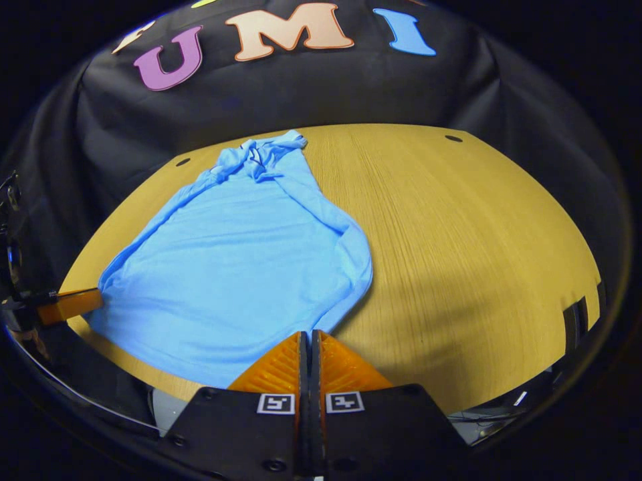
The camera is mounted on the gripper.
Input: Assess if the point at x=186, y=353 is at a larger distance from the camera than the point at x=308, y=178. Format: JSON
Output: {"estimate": false}
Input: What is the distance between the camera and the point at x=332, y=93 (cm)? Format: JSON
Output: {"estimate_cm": 50.5}
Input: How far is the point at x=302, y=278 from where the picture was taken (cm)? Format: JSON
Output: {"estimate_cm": 20.7}
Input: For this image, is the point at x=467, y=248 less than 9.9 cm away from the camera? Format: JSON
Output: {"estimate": false}
